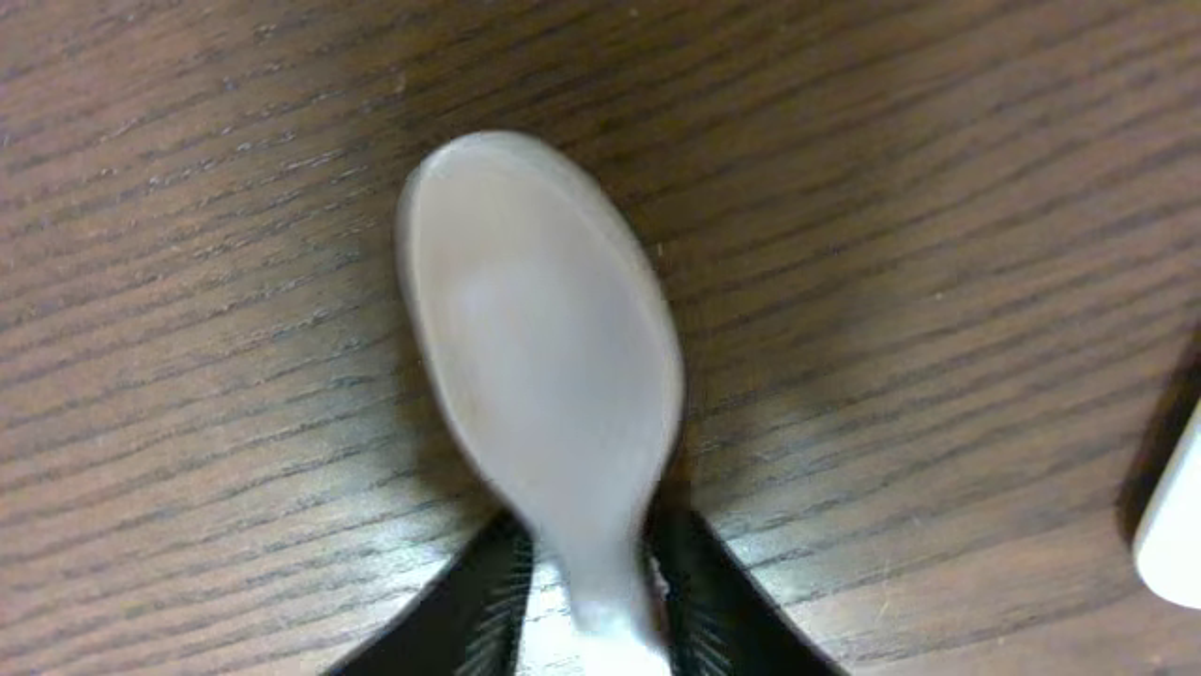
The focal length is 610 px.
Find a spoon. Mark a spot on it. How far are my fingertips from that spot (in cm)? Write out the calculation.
Where the fingertips would meet: at (593, 559), depth ≈ 9.5 cm
Spoon: at (539, 312), depth ≈ 8.0 cm
Forward = object depth − fingertip depth = 8.0 − 9.5 = -1.5 cm
Right of the fingertips ≈ -0.7 cm
Down from the fingertips ≈ -3.8 cm
Distance = √(forward² + right² + down²) = √((-1.5)² + (-0.7)² + (-3.8)²) = 4.1 cm
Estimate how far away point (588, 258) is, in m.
0.078
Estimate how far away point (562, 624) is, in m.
0.102
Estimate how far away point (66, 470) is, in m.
0.095
